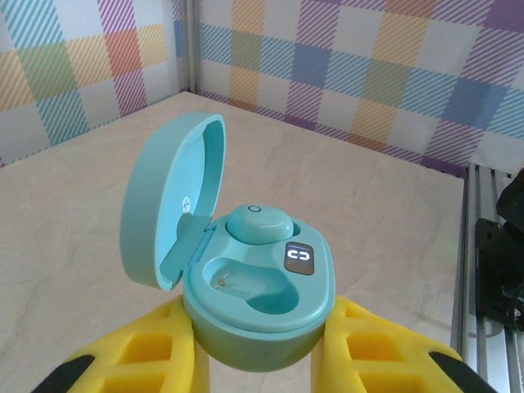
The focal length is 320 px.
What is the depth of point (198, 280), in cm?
7.8
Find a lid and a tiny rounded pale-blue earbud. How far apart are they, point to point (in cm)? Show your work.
Lid: pixel (182, 143), depth ≈ 7.2 cm
Tiny rounded pale-blue earbud: pixel (254, 224), depth ≈ 9.8 cm
Difference across the image ≈ 2.6 cm
Depth difference = 9.8 − 7.2 = 2.6 cm
Distance = √(difference across the image² + depth difference²) = √(2.6² + 2.6²) = 3.7 cm
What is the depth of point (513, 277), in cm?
41.3
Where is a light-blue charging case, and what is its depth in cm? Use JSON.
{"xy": [259, 294], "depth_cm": 8.2}
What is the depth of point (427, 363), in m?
0.06
